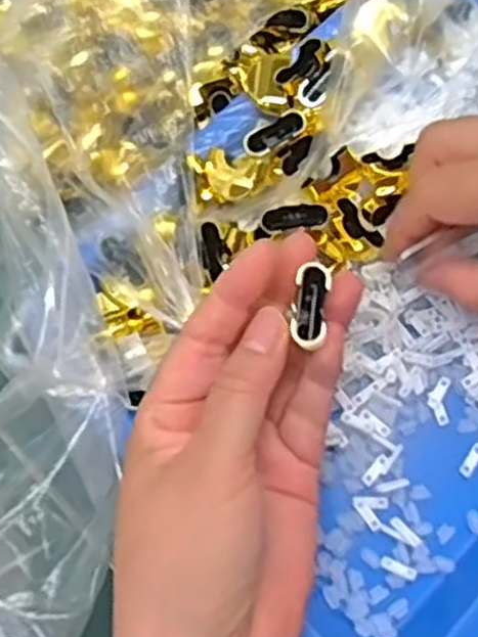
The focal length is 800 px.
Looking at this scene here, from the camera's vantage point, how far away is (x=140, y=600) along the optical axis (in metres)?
0.269

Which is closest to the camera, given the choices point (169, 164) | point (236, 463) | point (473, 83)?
point (236, 463)

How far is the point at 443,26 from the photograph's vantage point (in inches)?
14.90

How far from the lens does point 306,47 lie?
35.9 cm

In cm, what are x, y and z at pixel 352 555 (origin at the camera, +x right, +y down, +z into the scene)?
(4.6, 9.3, 34.2)

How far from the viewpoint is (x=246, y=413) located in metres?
0.276

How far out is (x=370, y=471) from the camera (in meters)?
0.346

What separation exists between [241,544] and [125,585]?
0.039m

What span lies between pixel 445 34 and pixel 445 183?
0.137 meters

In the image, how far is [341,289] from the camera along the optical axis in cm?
30.5

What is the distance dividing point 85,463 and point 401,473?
0.128 metres

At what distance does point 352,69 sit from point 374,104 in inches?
1.34

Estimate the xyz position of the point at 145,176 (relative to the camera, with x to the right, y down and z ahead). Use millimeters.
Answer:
(-39, -59, 332)

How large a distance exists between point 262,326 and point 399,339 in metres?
0.087

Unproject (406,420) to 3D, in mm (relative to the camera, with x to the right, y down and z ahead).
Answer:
(71, 42, 348)

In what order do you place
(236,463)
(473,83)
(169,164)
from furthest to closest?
(473,83), (169,164), (236,463)

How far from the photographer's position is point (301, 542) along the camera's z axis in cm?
29.8

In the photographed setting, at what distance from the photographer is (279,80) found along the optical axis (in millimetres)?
358

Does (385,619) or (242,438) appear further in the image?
(385,619)

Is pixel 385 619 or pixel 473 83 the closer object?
pixel 385 619

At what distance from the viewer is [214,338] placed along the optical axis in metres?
0.296

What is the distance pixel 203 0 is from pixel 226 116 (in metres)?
0.060
